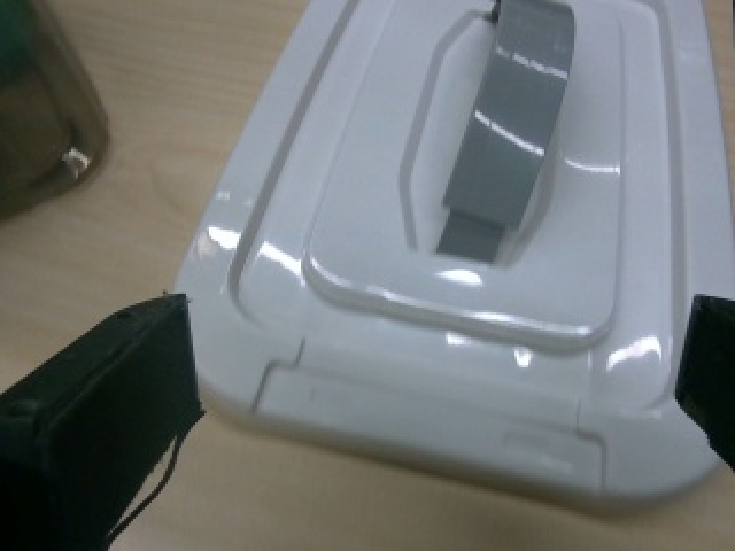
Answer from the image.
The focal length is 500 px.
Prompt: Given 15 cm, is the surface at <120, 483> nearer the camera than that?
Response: yes

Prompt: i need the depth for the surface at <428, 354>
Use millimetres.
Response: around 146 mm

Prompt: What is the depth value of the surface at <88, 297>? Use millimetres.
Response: around 165 mm

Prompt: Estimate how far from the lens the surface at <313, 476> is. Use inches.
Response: around 5.4 in

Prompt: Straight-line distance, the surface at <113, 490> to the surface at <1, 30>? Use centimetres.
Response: around 22.5 cm

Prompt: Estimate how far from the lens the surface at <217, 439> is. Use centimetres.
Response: around 14.2 cm

